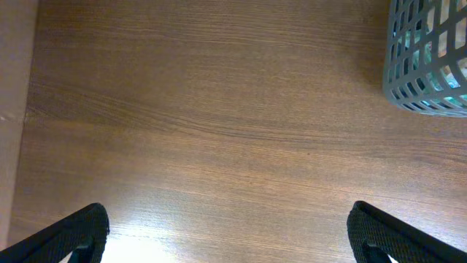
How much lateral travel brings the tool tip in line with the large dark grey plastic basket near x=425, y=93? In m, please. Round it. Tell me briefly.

Something like 0.21 m right.

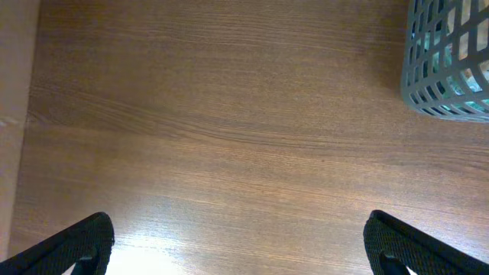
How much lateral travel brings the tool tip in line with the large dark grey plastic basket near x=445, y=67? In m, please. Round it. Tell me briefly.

Something like 0.20 m right.

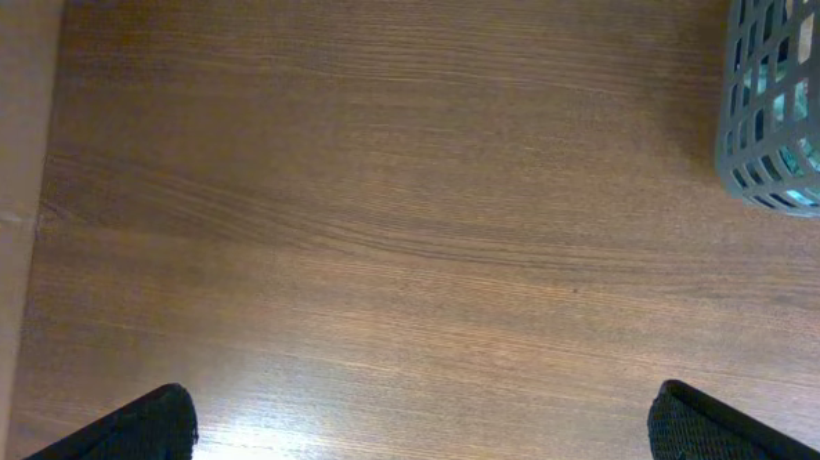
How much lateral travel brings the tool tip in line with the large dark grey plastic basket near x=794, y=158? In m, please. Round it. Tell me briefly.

Something like 0.21 m right.

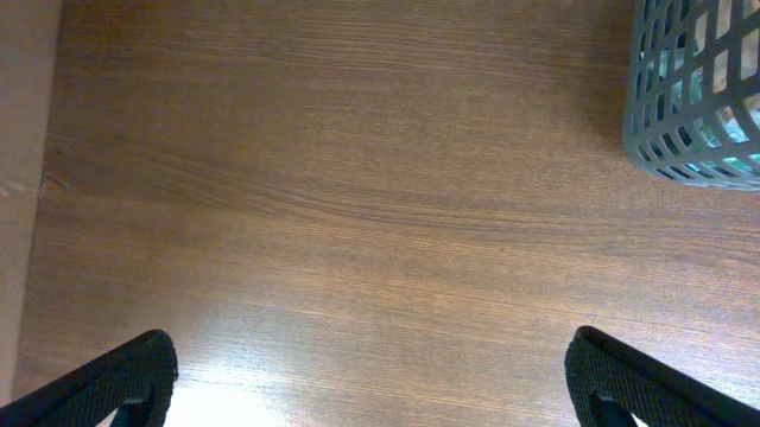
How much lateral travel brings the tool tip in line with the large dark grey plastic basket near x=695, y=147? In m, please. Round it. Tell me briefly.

Something like 0.21 m right.

